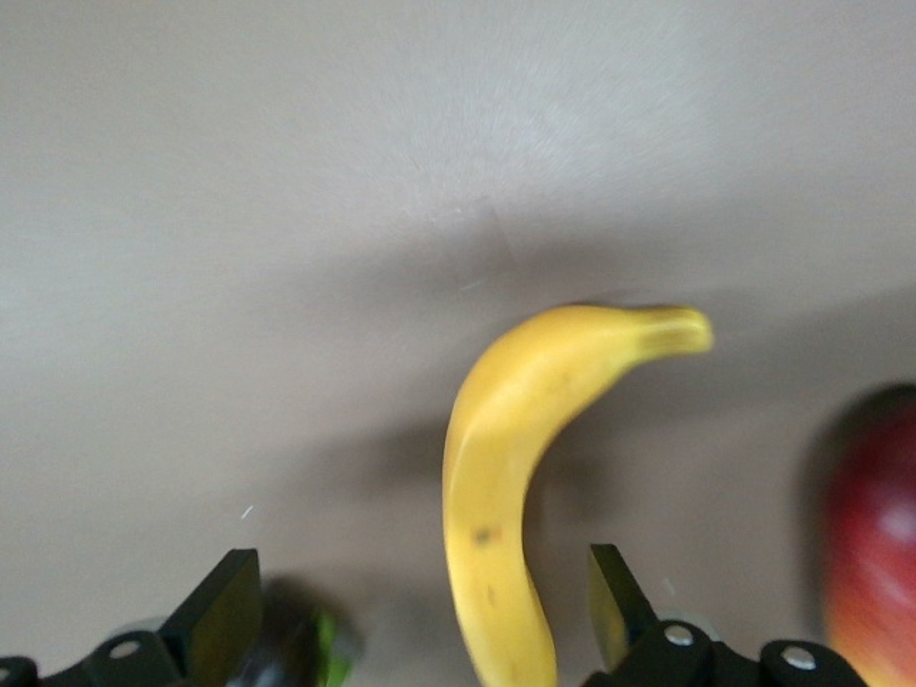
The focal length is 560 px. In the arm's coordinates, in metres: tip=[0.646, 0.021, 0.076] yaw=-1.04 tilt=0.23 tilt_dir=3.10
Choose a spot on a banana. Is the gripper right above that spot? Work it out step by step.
Banana: pixel (541, 372)
Going straight down, the gripper lands at: (447, 491)
Gap right in the picture ≈ 0.033 m
Gap up in the picture ≈ 0.044 m
Picture right, in the arm's axes = (cos(yaw), sin(yaw)) = (cos(-1.04), sin(-1.04)) = (0.506, -0.862)
Picture up, in the arm's axes = (-sin(yaw), cos(yaw)) = (0.862, 0.506)
Move = gap right · picture right + gap up · picture up = 0.033 · (0.506, -0.862) + 0.044 · (0.862, 0.506) = (0.055, -0.006) m
Goal = tip + move = (0.646, 0.021) + (0.055, -0.006) = (0.701, 0.015) m
Distance to move = √(0.055² + (-0.006)²) = 0.055 m
Lined up (within 0.02 m)? 0.055 ≥ 0.02, so no
